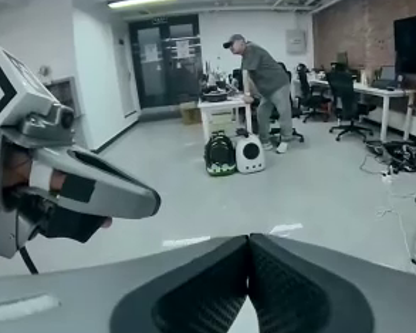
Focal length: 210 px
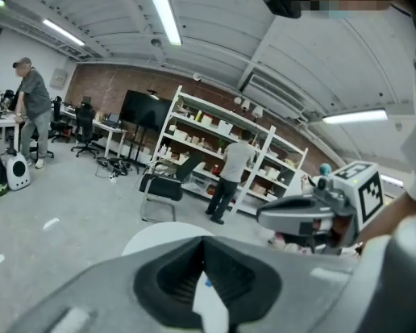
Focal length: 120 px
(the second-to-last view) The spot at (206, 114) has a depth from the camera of 2.6 meters.
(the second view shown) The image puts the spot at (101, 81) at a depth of 2.7 meters.
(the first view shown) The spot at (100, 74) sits 4.0 meters from the camera.
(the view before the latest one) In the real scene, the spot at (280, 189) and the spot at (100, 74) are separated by 4.1 meters, point to point.
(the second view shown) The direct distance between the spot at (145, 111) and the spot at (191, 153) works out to 1.5 meters.
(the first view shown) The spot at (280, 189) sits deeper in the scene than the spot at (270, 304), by 1.9 meters.
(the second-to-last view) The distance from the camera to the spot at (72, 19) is 2.9 meters.
